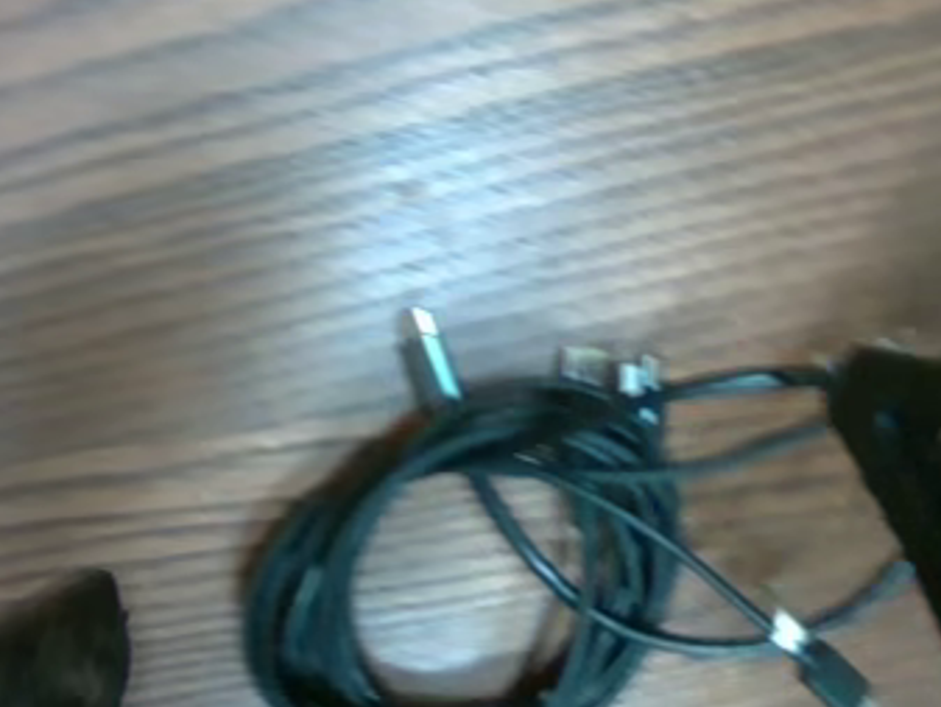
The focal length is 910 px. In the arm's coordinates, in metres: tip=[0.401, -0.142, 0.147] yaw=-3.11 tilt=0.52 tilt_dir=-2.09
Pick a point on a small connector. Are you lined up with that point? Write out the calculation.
Small connector: at (431, 370)
Where the gripper would land: (392, 423)
Gap right in the picture ≈ 0.009 m
Gap up in the picture ≈ 0.015 m
Picture right, in the arm's axes = (cos(yaw), sin(yaw)) = (cos(-3.11), sin(-3.11)) = (-1.000, -0.032)
Picture up, in the arm's axes = (-sin(yaw), cos(yaw)) = (0.032, -1.000)
Move = gap right * picture right + gap up * picture up = 0.009 * (-1.000, -0.032) + 0.015 * (0.032, -1.000) = (-0.009, -0.015) m
New position = tip + move = (0.401, -0.142) + (-0.009, -0.015) = (0.392, -0.157) m
Length of the move = sqrt((-0.009)^2 + (-0.015)^2) = 0.017 m
Lined up (within 0.02 m)? 0.017 < 0.02, so yes
